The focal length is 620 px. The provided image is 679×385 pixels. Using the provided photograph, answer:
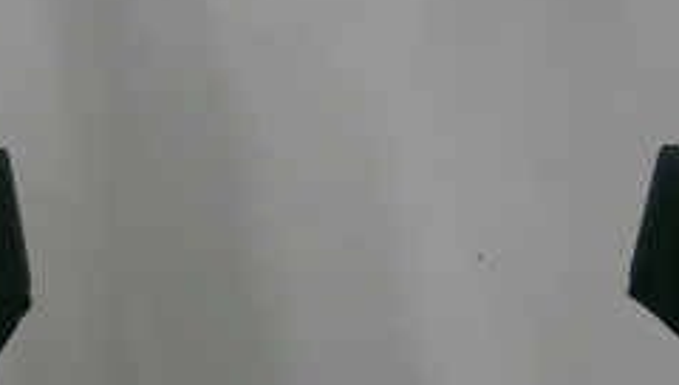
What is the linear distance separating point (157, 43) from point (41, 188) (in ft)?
0.245

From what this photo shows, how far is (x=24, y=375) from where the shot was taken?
0.767ft

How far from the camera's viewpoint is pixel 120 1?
0.243 metres

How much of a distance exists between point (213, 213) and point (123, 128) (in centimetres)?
5.0

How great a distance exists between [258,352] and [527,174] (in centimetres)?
12.3

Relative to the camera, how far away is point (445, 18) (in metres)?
0.243

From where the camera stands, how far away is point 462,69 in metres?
0.242

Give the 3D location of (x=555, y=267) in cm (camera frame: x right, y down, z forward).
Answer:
(8.0, 2.8, 23.8)

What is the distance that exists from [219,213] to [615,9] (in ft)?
0.562

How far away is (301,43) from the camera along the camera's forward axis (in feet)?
0.795

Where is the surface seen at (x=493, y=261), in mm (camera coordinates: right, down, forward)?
(57, 26, 238)

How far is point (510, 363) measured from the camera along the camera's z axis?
0.236 m

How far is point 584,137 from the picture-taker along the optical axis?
0.241 m

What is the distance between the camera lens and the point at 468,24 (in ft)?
0.798

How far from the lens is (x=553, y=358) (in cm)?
23.6

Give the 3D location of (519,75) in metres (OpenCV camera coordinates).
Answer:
(0.068, -0.045, 0.242)

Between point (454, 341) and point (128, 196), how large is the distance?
137 mm

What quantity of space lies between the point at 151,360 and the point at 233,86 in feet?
0.368
